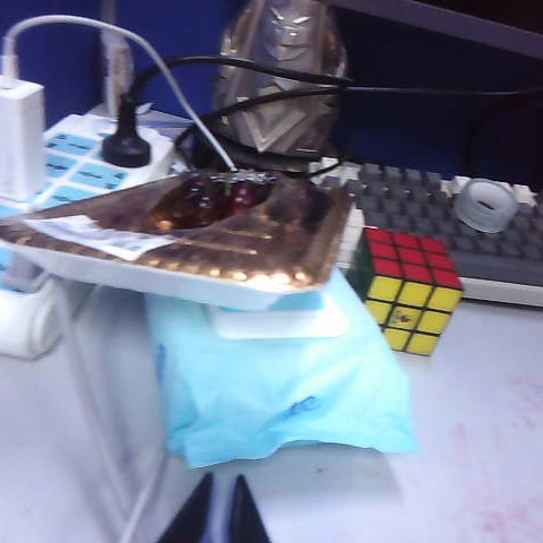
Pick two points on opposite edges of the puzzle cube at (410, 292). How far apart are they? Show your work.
Real size ≈ 7.3 cm
Edge pixels: (348, 272), (454, 307)
Size in the image = √((454 - 348)² + (307 - 272)²) = 112 px
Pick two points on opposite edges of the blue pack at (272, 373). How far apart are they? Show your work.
Real size ≈ 11.4 cm
Edge pixels: (161, 387), (393, 358)
Size in the image = √((393 - 161)² + (387 - 358)²) = 234 px
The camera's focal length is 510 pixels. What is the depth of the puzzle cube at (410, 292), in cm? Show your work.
Distance from the camera = focal length · real size / size in the image = 510 · 7.3 / 112 = 33.2 cm
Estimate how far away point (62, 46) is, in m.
0.448
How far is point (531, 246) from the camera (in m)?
0.417
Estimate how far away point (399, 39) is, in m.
0.515
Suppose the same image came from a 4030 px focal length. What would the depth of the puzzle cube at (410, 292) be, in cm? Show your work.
Distance from the camera = focal length · real size / size in the image = 4030 · 7.3 / 112 = 262.7 cm
